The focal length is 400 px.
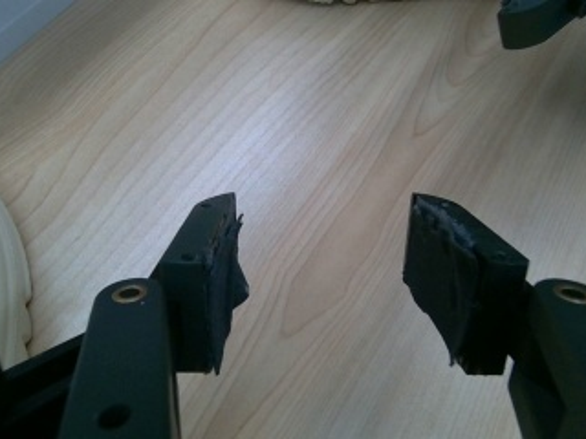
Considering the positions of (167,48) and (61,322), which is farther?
(167,48)

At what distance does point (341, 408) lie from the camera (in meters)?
0.160

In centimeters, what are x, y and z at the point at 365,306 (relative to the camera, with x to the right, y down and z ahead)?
(3.2, 3.9, 17.7)

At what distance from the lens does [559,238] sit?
0.210 metres

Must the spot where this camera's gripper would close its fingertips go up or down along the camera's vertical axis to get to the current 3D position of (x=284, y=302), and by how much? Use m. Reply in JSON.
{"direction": "down", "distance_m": 0.029}

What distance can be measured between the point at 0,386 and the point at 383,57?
0.231m

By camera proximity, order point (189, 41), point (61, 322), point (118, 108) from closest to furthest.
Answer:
point (61, 322), point (118, 108), point (189, 41)

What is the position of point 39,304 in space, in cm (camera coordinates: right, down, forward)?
(-9.9, 3.3, 15.2)

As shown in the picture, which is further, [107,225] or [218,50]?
[218,50]

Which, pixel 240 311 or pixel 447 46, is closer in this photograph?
pixel 240 311

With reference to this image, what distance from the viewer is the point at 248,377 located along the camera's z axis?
15.7 cm

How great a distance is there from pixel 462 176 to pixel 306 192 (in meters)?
0.086

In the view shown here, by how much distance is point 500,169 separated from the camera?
0.219 metres

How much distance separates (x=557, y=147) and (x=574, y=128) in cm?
2.1

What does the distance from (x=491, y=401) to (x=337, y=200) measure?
4.36 inches

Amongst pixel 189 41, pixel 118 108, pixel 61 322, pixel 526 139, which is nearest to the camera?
pixel 61 322

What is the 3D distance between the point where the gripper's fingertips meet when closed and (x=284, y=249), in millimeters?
67

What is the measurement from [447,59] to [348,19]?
6.4cm

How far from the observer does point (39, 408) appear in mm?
63

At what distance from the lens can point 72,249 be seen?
161mm

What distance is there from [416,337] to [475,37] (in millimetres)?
193

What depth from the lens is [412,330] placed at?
0.580ft

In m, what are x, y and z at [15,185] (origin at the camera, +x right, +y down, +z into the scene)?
(-0.119, -0.015, 0.165)

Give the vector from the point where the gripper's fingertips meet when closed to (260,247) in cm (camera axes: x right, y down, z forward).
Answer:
(-2.2, 0.6, 6.4)

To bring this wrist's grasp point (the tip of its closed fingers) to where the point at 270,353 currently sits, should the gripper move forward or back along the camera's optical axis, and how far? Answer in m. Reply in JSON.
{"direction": "forward", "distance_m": 0.049}

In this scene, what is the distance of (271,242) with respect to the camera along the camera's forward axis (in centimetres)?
17.9

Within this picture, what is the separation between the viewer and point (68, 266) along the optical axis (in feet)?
0.519
